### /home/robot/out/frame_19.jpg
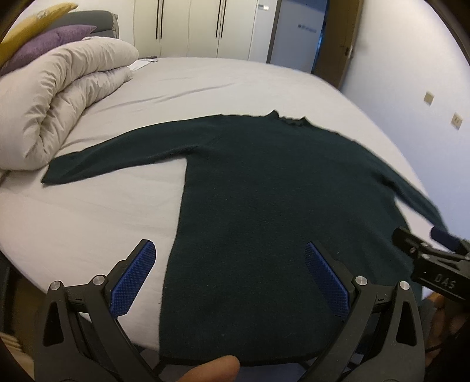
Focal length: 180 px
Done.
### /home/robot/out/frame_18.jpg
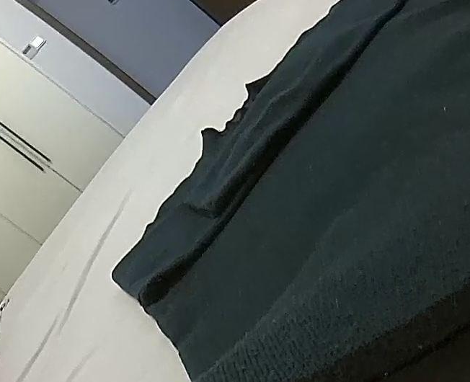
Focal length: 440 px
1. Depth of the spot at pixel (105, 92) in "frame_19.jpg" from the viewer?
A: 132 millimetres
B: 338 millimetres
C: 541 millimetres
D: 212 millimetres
C
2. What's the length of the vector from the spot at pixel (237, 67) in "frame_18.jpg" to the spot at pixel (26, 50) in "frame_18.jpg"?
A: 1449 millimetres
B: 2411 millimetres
B
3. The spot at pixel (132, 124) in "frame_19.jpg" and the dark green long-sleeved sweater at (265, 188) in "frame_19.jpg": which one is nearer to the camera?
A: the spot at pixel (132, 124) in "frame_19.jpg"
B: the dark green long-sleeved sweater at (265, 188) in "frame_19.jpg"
B
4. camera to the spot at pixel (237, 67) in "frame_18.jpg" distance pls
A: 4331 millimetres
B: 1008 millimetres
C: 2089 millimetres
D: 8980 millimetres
B
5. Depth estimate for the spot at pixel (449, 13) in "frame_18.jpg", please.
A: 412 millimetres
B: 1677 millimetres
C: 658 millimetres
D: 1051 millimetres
A
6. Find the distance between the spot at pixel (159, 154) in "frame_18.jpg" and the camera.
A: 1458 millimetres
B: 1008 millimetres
B
